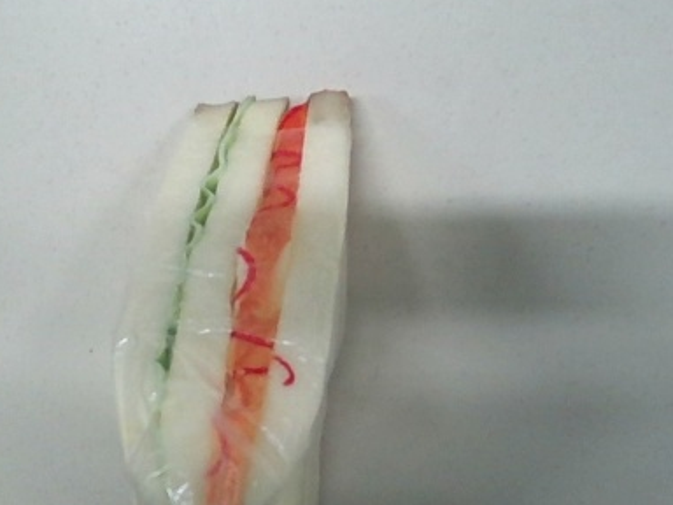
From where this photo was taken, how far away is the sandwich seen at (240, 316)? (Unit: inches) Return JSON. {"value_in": 5.7}
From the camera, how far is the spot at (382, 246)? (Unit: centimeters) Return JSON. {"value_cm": 21.0}
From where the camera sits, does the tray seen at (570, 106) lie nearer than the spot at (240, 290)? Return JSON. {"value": false}
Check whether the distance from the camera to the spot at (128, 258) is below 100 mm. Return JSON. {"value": false}
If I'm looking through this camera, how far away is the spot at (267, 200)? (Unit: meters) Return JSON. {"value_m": 0.167}
